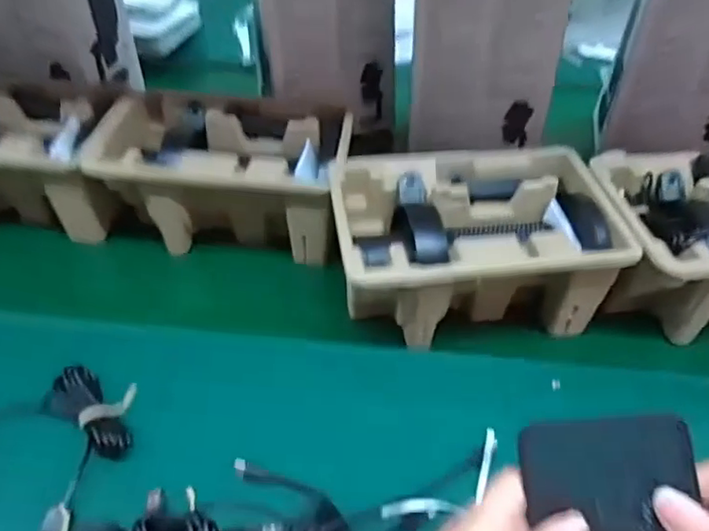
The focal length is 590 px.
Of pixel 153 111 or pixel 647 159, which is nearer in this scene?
pixel 647 159

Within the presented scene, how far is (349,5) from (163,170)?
29.6 cm

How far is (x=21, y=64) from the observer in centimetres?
67.9

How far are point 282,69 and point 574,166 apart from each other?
13.10 inches

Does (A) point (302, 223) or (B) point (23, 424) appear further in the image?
(A) point (302, 223)

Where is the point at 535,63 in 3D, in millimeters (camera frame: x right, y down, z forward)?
(187, -209, 615)

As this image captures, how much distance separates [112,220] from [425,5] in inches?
15.01

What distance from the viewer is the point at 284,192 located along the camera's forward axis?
0.52 m

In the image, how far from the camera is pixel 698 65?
64.0 centimetres

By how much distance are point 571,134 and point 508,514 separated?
79.0 centimetres

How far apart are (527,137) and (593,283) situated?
235 millimetres

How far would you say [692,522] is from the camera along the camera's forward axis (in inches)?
10.66

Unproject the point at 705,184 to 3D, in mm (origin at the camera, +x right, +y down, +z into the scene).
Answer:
(302, -69, 511)

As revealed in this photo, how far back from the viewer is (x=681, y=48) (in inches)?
24.56

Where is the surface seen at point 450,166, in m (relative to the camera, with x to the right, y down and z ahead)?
(0.084, -0.088, 0.525)

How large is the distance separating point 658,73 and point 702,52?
0.04 metres

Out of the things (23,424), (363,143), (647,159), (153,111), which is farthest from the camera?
(363,143)

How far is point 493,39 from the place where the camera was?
0.61m

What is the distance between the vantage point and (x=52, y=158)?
0.54 metres

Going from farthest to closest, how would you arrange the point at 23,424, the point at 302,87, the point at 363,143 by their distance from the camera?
the point at 363,143, the point at 302,87, the point at 23,424

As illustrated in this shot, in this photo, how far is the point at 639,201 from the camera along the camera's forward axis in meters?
0.51

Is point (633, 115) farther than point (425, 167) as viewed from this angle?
Yes

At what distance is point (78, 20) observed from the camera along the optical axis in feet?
2.19
